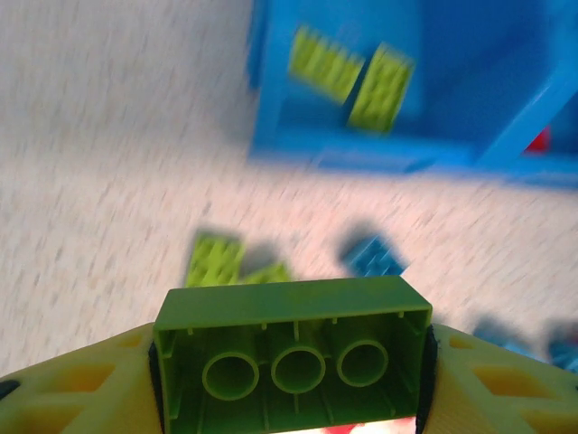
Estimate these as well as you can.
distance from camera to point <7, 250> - 20.9cm
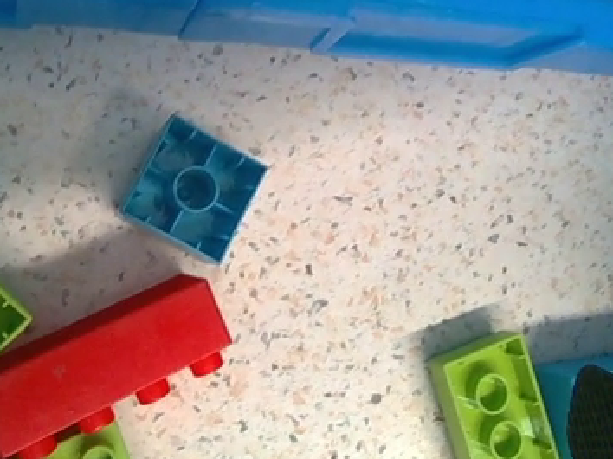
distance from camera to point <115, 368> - 17.1cm
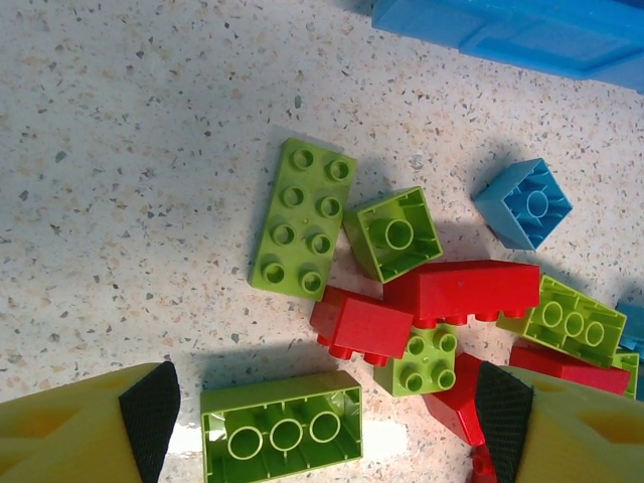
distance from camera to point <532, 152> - 21.2cm
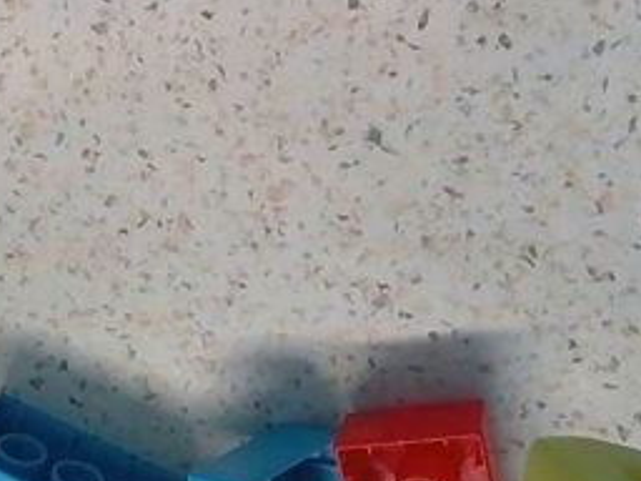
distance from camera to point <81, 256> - 24.7cm
